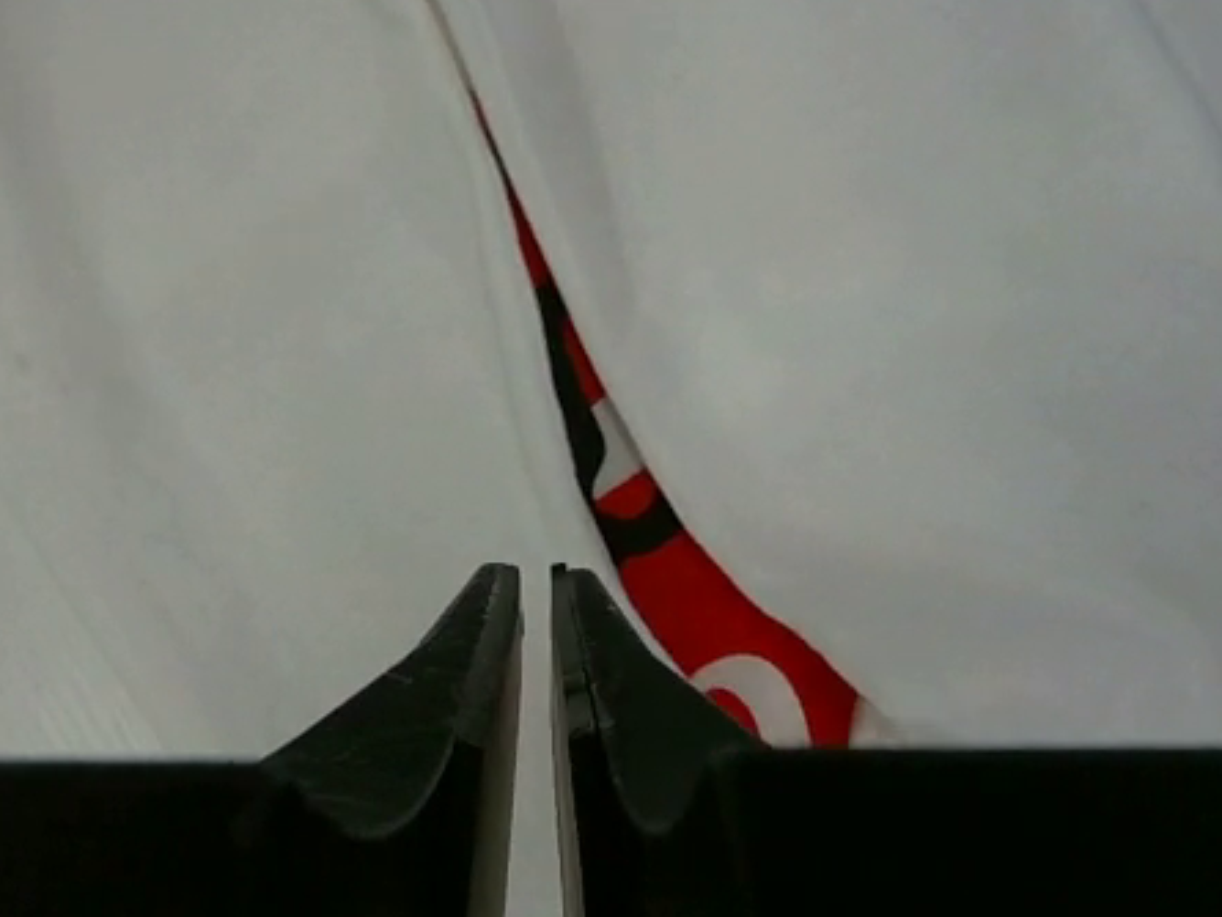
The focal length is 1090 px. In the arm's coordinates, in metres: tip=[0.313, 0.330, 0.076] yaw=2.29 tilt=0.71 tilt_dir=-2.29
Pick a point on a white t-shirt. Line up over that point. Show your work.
White t-shirt: pixel (75, 333)
Going straight down, the gripper lands at: (573, 494)
Offset right in the picture ≈ -0.103 m
Offset up in the picture ≈ 0.032 m
Picture right, in the arm's axes = (cos(yaw), sin(yaw)) = (cos(2.29), sin(2.29)) = (-0.659, 0.752)
Picture up, in the arm's axes = (-sin(yaw), cos(yaw)) = (-0.752, -0.659)
Move = offset right · picture right + offset up · picture up = -0.103 · (-0.659, 0.752) + 0.032 · (-0.752, -0.659) = (0.044, -0.099) m
Target = tip + move = (0.313, 0.330) + (0.044, -0.099) = (0.357, 0.231) m
Length of the move = √(0.044² + (-0.099)²) = 0.108 m
Lined up before the move (within 0.02 m)? 0.108 ≥ 0.02, so no
